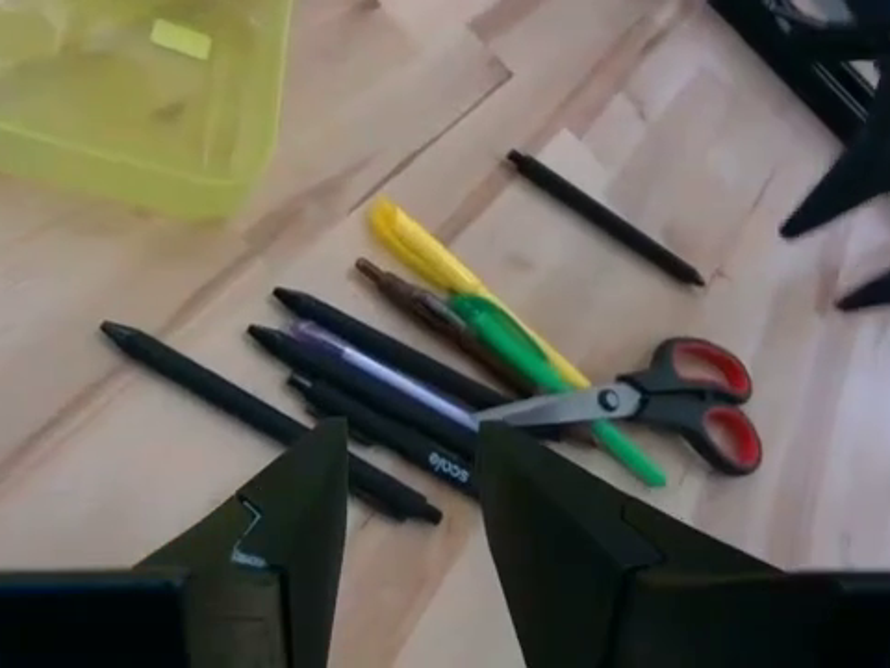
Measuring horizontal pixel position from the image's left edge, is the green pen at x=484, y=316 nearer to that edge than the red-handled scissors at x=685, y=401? yes
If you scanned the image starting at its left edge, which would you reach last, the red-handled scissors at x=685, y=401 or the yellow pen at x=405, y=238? the red-handled scissors
